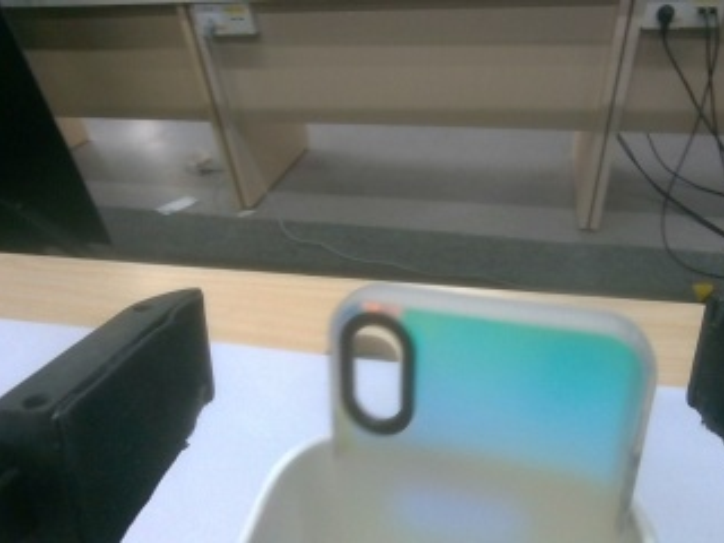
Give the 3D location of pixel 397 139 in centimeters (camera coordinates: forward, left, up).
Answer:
(224.6, -16.4, 60.6)

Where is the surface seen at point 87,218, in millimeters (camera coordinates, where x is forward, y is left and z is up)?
(1377, 733, 143)

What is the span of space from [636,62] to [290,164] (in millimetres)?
1329

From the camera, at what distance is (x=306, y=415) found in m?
0.271

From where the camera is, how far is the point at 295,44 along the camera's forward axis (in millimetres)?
1424

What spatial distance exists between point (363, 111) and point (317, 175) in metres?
0.544

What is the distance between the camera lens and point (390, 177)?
6.353 feet

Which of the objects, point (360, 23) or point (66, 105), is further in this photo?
point (66, 105)

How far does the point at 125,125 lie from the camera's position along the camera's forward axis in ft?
8.802

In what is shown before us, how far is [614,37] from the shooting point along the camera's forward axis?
1.189m

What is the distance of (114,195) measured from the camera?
2.035 meters

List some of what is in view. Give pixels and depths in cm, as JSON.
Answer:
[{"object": "phone case", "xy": [494, 392], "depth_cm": 11.3}]

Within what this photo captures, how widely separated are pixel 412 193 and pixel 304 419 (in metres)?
1.609

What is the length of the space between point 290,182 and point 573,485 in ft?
6.364

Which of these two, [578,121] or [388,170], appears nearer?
[578,121]

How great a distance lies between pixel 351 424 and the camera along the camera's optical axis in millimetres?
127

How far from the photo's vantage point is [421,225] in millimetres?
1641

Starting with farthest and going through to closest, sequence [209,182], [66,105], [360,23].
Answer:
[209,182] → [66,105] → [360,23]
